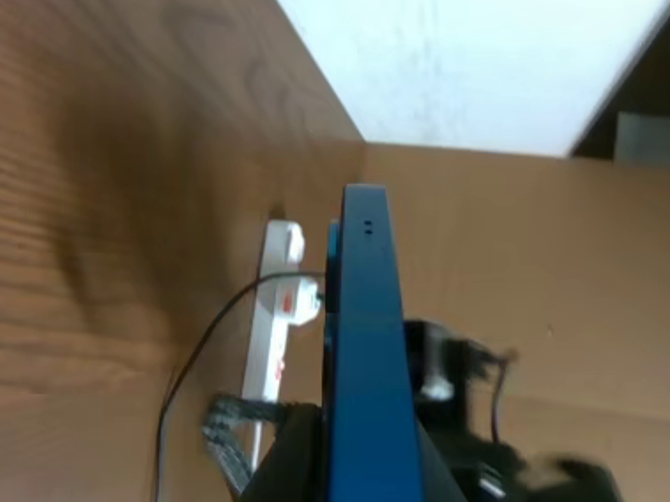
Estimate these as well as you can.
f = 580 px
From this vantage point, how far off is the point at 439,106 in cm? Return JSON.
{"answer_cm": 80.9}
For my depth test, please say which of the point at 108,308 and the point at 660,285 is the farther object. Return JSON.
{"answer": "point at 660,285"}
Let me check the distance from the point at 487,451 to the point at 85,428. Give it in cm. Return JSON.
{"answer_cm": 25.5}
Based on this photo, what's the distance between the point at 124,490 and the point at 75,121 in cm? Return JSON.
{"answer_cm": 26.4}
